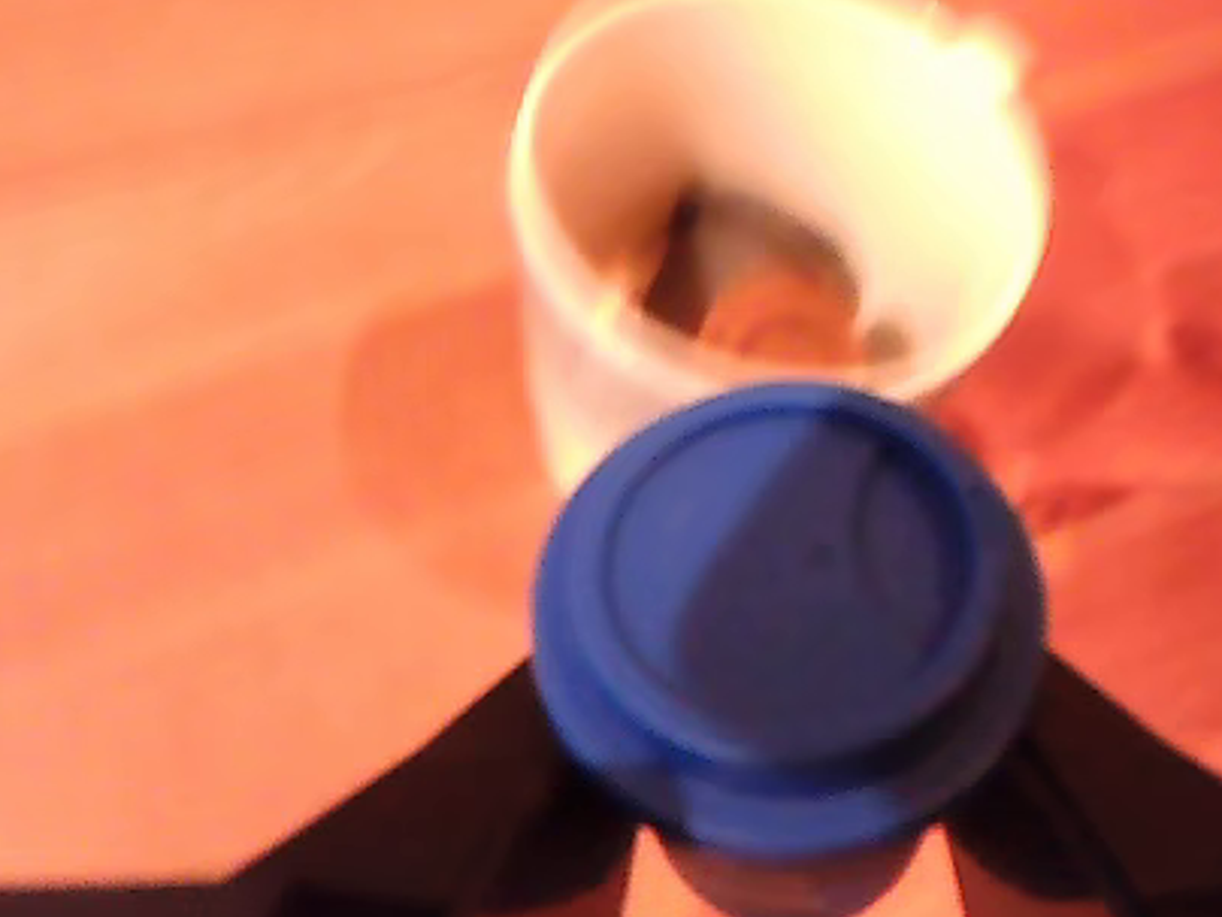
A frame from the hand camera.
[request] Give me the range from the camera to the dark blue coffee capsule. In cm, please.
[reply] Approx. 9.4 centimetres
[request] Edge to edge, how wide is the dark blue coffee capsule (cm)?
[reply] Approx. 3.4 centimetres
